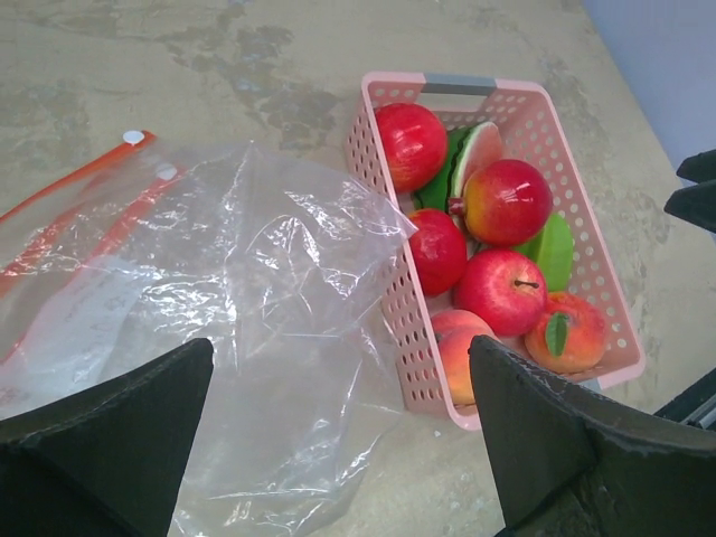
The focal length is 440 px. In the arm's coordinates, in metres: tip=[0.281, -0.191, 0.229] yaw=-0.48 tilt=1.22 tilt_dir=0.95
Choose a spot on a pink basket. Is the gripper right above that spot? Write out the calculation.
Pink basket: pixel (520, 109)
Spot straight below the gripper: (256, 397)
Gap right in the image ≈ 0.239 m
Gap up in the image ≈ 0.290 m
Image right, in the arm's axes = (cos(yaw), sin(yaw)) = (cos(-0.48), sin(-0.48)) = (0.887, -0.462)
Image up, in the arm's axes = (-sin(yaw), cos(yaw)) = (0.462, 0.887)
Move = gap right * image right + gap up * image up = 0.239 * (0.887, -0.462) + 0.290 * (0.462, 0.887) = (0.346, 0.147) m
Target = tip + move = (0.281, -0.191) + (0.346, 0.147) = (0.627, -0.044) m
Length of the move = sqrt(0.346^2 + 0.147^2) = 0.376 m
Lined up (within 0.02 m)? 0.376 >= 0.02, so no
